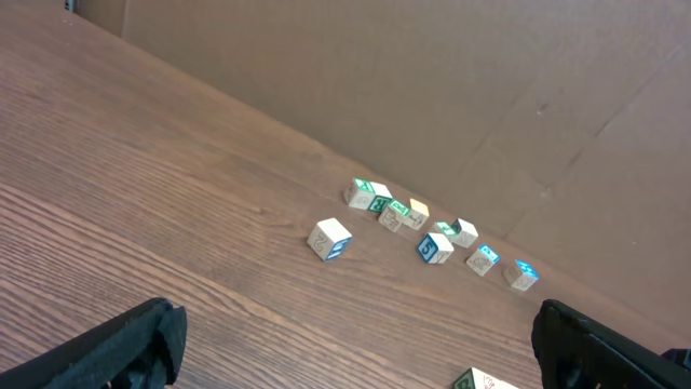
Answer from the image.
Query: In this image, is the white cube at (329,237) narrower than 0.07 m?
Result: Yes
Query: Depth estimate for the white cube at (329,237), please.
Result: Approximately 0.361 m
